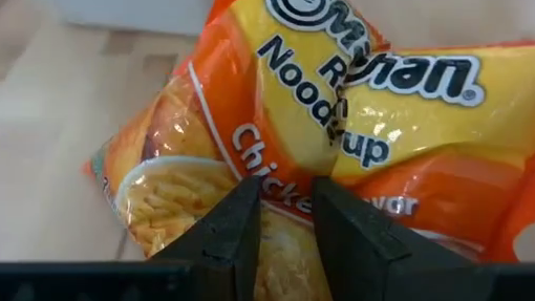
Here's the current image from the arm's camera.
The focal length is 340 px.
Align with the red-and-yellow noodle packet @ <454, 158>: left or right?
A. right B. left
-> A
vertical gripper-frame offset to the red-and-yellow noodle packet @ <454, 158>?
A. down: 2cm B. up: 2cm
-> B
I'd like the distance from the camera to the red-and-yellow noodle packet @ <454, 158>.
A. 34cm B. 8cm C. 68cm D. 16cm
-> B
